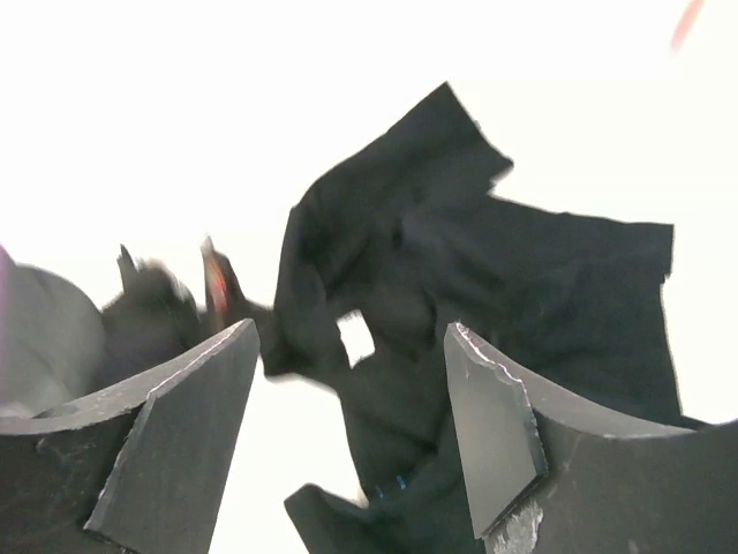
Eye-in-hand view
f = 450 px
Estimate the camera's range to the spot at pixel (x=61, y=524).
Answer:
Somewhere near 2.4 in.
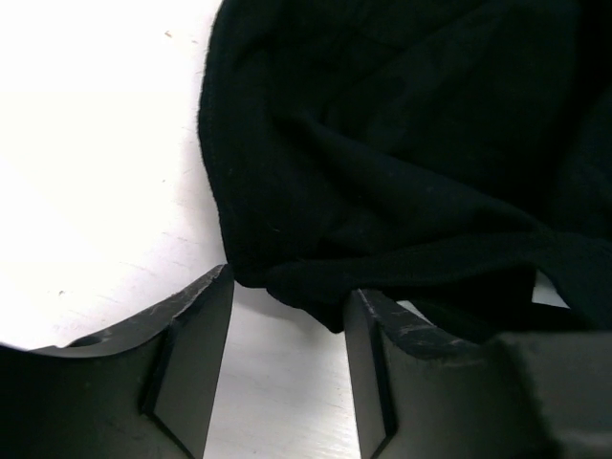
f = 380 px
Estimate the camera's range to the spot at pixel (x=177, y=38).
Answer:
Somewhere near 6.8 in.
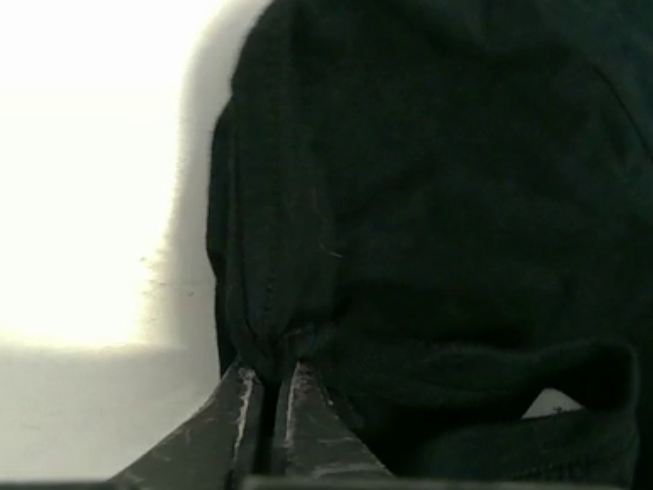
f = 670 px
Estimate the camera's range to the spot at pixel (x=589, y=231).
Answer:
Somewhere near 7.2 in.
